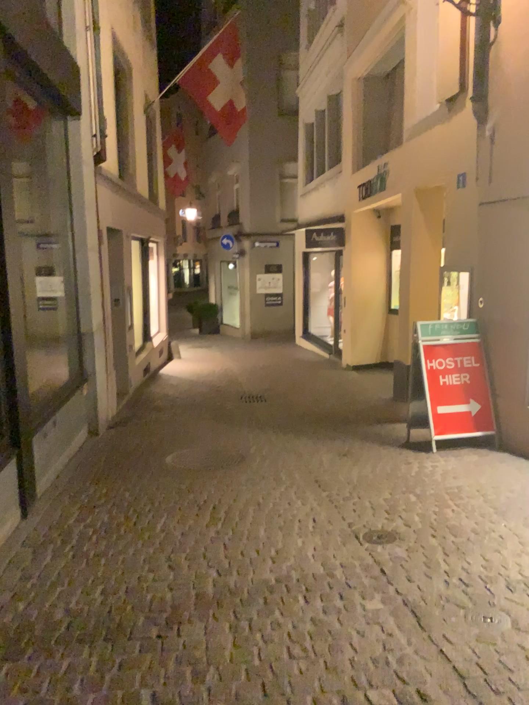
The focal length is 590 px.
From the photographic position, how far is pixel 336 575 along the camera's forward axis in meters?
3.10

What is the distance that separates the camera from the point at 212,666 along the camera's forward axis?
2352mm

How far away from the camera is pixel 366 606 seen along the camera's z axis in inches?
110

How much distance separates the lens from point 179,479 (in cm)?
468

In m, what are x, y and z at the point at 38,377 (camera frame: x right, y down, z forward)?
(-1.78, 0.26, 4.67)

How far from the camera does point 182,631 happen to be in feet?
8.50

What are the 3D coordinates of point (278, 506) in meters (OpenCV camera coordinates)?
(0.10, 1.13, 4.11)

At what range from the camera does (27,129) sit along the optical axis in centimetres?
399

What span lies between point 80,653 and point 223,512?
5.46ft

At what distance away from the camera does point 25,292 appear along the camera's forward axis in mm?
3893

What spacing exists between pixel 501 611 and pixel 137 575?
180 centimetres

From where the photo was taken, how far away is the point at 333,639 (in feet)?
8.32

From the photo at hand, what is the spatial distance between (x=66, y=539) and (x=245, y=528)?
1.09m

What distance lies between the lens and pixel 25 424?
3.78 metres

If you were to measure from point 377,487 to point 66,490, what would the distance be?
232 cm

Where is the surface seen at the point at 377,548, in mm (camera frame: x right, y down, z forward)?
(660, 1177, 3410)

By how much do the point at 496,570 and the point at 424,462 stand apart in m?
1.88
